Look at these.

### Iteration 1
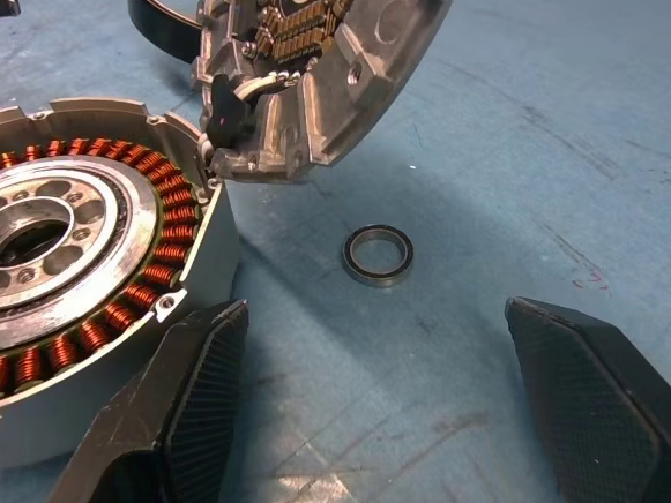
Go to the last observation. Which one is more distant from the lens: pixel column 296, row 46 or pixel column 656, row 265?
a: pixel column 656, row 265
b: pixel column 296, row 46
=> a
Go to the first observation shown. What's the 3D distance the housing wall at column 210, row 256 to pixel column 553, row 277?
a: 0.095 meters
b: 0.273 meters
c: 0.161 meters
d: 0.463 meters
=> a

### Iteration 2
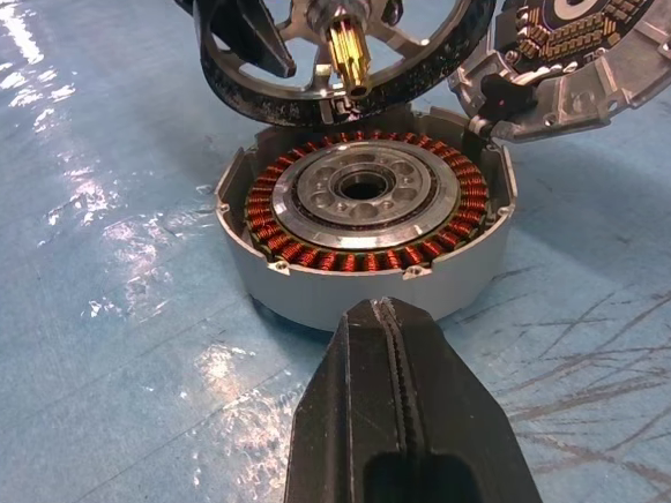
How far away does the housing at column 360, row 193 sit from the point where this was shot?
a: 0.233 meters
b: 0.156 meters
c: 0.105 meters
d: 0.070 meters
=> b
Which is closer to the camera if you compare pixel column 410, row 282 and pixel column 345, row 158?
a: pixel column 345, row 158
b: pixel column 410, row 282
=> b
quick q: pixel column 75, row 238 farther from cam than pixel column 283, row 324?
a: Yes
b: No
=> a

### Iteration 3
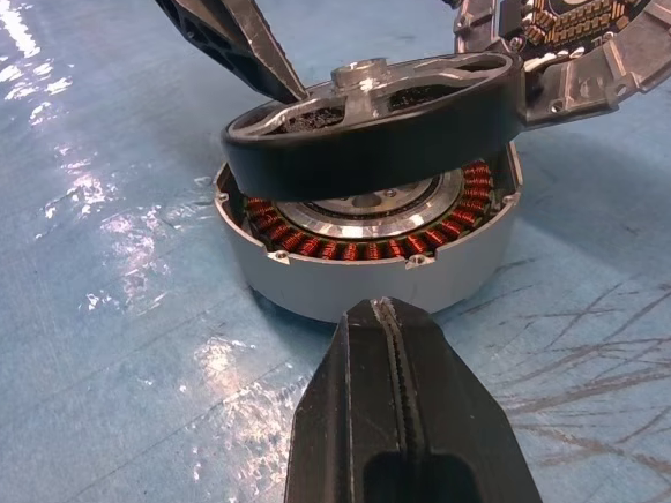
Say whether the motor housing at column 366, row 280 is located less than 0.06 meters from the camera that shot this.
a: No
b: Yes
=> a
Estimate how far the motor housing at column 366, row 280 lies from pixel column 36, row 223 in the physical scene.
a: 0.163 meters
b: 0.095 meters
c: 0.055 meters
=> a
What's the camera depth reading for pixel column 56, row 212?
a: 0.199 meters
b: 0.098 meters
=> a

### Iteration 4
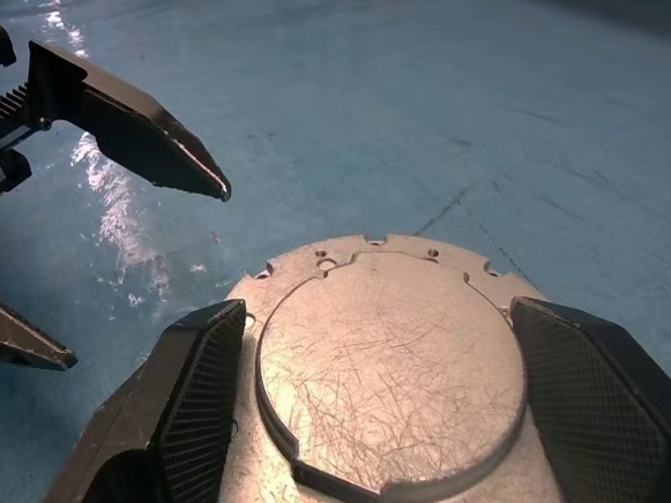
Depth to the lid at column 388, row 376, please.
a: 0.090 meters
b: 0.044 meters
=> a
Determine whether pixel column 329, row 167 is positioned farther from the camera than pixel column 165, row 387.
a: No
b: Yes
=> b
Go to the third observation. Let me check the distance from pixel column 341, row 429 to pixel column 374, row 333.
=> 0.020 meters
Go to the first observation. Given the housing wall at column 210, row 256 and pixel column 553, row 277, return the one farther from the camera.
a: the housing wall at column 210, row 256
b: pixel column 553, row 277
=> b
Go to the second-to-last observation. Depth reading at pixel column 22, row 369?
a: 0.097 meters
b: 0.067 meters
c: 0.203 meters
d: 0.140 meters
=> d
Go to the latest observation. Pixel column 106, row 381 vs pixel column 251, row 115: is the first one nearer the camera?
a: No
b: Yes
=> b
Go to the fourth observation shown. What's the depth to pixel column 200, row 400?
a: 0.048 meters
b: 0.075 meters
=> b
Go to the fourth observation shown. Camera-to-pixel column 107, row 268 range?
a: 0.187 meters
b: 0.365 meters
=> a
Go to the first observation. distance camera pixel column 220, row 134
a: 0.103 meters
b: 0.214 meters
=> a
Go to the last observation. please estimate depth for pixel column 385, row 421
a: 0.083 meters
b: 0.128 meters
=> a
